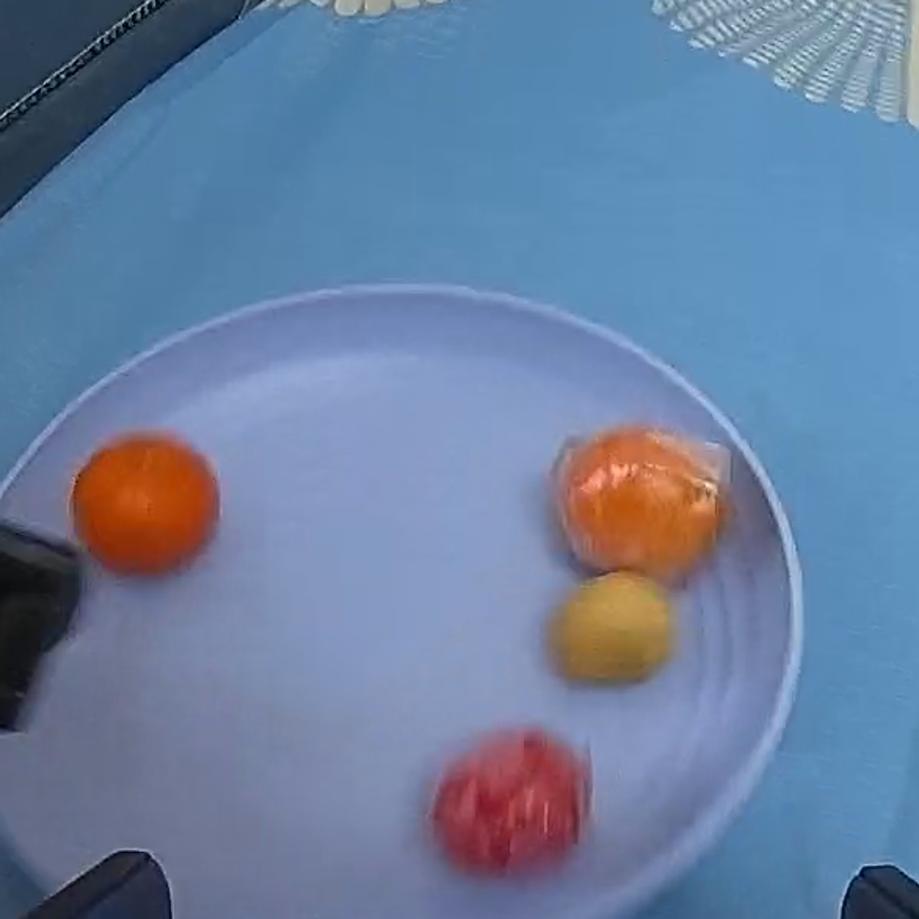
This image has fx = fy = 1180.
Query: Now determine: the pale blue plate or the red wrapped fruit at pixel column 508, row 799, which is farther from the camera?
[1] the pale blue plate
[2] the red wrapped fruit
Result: [1] the pale blue plate
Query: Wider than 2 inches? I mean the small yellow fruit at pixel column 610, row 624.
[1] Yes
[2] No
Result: [2] No
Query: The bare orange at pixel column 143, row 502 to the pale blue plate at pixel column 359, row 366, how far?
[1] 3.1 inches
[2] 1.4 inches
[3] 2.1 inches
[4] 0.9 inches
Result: [1] 3.1 inches
